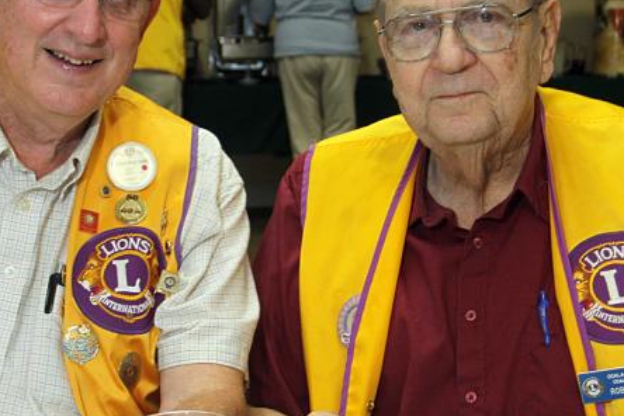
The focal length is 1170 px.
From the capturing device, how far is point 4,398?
161 cm

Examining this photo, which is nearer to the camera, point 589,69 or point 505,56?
point 505,56

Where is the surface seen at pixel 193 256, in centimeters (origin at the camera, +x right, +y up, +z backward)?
(-17, -7, -169)

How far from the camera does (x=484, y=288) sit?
168 cm

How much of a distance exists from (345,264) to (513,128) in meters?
0.32

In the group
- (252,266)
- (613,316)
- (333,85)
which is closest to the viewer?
(613,316)

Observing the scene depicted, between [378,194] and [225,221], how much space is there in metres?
0.24

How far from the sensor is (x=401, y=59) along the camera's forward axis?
5.50ft

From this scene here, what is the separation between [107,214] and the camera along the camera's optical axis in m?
1.69

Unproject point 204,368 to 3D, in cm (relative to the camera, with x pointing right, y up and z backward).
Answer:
(-15, -22, -161)

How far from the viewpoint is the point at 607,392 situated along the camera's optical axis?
160cm

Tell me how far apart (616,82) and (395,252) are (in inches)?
226

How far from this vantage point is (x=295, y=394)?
180 centimetres

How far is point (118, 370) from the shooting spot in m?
1.65

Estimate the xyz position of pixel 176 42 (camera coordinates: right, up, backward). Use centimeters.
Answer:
(-75, 92, -645)

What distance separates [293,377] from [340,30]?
16.6 feet

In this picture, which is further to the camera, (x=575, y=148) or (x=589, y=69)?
(x=589, y=69)

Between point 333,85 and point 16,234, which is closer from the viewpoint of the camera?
point 16,234

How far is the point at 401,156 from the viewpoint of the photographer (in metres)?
1.82

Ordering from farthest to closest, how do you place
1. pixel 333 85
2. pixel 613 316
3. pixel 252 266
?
pixel 333 85
pixel 252 266
pixel 613 316

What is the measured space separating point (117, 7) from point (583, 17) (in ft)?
22.5

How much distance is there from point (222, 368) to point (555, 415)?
47 centimetres

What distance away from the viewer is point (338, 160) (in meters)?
1.85
